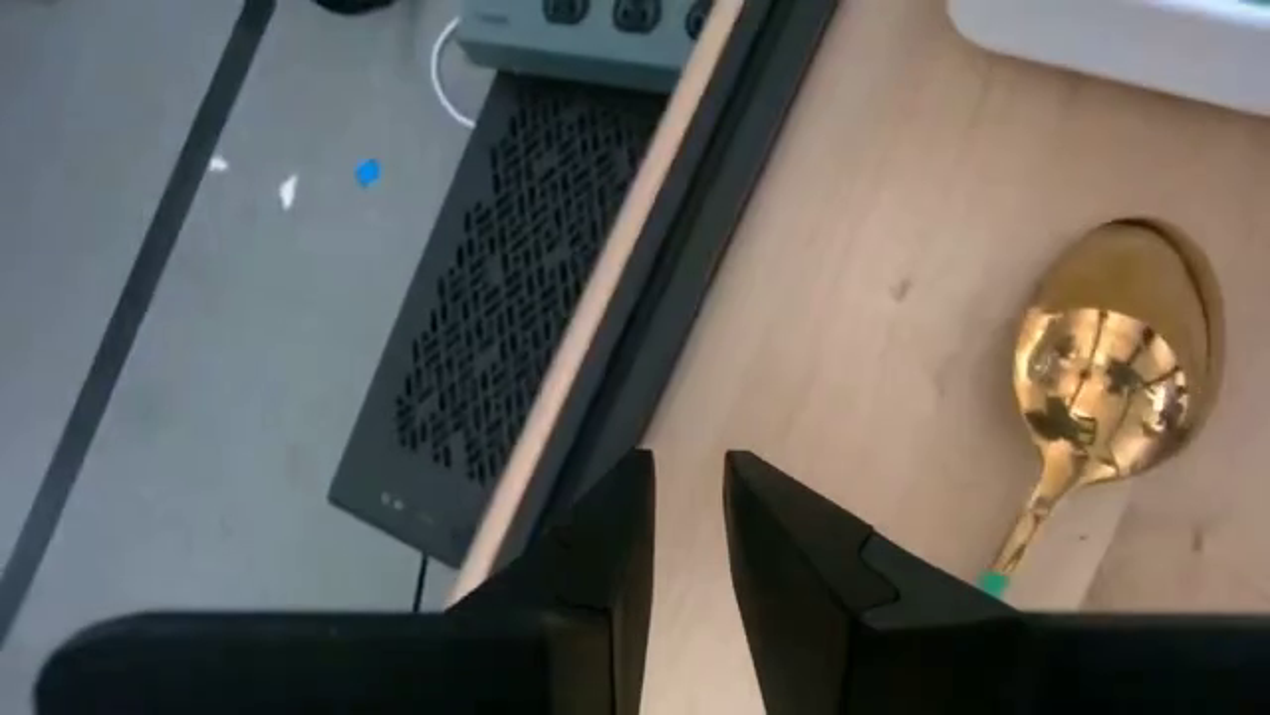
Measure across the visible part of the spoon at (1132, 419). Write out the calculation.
True size: about 4.0 cm
Edge pixels: (1019, 401), (1195, 429)
Apparent size = sqrt((1195 - 1019)^2 + (429 - 401)^2) = 178 px
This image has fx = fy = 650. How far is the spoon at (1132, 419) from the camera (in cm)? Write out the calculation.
Depth = focal length * true size / apparent size = 650 * 4.0 / 178 = 14.6 cm
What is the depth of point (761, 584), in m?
0.090
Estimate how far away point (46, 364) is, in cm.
132.4
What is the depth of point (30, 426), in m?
1.326
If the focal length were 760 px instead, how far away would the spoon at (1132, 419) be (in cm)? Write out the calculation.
Depth = focal length * true size / apparent size = 760 * 4.0 / 178 = 17.1 cm
